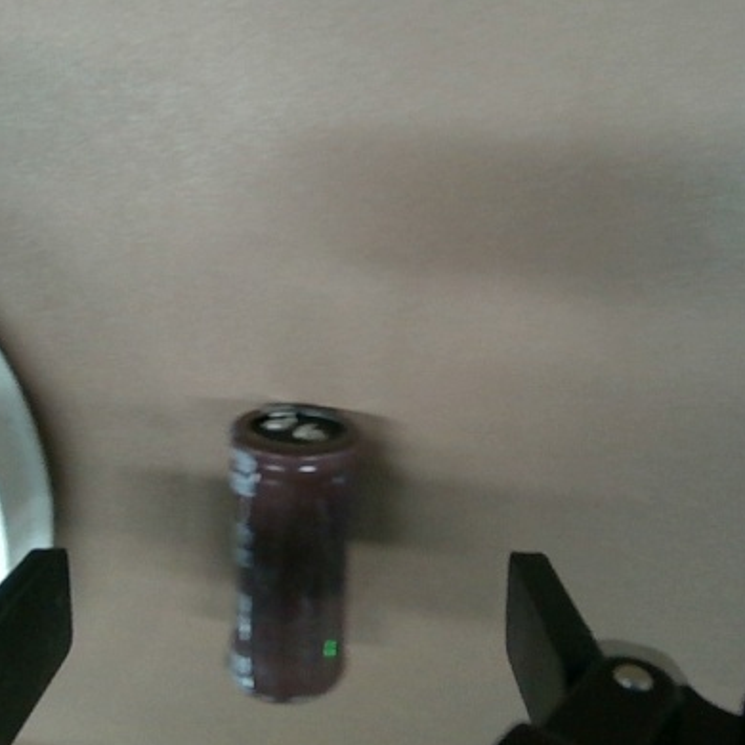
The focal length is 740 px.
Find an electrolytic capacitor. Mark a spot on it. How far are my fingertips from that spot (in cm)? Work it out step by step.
Where the fingertips would meet: at (288, 591), depth: about 16.4 cm
Electrolytic capacitor: at (287, 554), depth: about 16.0 cm
Ahead = object depth - fingertip depth = 16.0 - 16.4 = -0.4 cm
Right of the fingertips: about 0.0 cm
Down from the fingertips: about -1.0 cm
Distance = sqrt(ahead^2 + right^2 + down^2) = sqrt((-0.4)^2 + 0.0^2 + (-1.0)^2) = 1.1 cm
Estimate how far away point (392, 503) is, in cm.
18.1
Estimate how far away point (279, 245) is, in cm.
17.1
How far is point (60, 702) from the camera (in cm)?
20.5
